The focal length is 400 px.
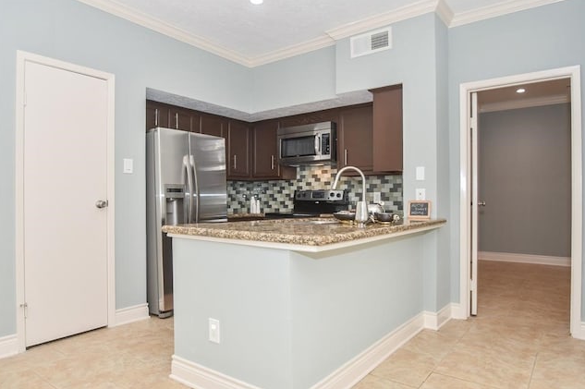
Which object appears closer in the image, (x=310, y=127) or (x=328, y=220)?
(x=328, y=220)

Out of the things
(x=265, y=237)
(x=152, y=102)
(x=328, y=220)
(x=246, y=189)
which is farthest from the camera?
(x=246, y=189)

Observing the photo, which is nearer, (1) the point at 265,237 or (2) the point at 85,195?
(1) the point at 265,237

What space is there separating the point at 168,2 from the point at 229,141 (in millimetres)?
1888

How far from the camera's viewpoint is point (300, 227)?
2.28 m

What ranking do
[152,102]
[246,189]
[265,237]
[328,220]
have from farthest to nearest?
1. [246,189]
2. [152,102]
3. [328,220]
4. [265,237]

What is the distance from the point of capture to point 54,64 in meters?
2.97

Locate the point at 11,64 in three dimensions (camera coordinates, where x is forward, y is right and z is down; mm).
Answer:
(2763, -1932, -896)

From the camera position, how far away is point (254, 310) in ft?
6.64

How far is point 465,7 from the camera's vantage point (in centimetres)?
343

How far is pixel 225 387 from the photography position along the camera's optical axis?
2124 millimetres

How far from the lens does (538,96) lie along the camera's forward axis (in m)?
6.12

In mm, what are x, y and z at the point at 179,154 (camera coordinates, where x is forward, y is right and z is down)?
(3726, -1046, -369)

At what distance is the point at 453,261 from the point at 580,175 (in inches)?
47.6

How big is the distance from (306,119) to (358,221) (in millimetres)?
2463

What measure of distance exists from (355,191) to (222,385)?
117 inches

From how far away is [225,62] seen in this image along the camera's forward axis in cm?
446

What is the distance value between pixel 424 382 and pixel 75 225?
2.70 meters

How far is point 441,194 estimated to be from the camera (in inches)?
136

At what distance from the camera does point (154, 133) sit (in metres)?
3.62

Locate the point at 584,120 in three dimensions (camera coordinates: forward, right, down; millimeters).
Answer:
(3045, 2217, -561)

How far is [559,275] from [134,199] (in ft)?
18.0
